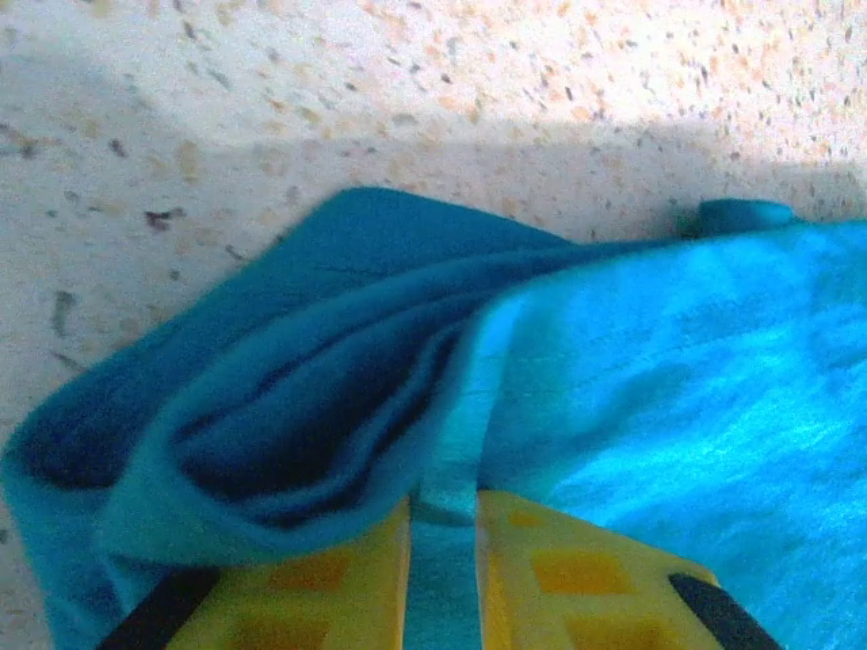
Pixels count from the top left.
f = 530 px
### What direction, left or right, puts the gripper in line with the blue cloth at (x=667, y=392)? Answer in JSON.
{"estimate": "right"}

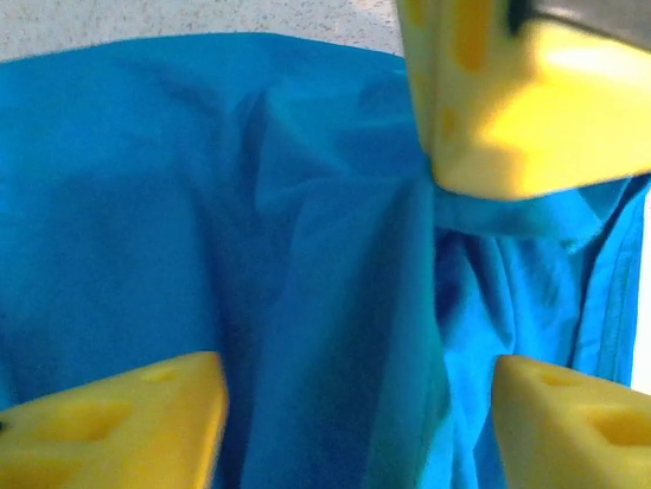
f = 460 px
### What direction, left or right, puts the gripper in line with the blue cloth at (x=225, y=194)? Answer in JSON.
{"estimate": "left"}

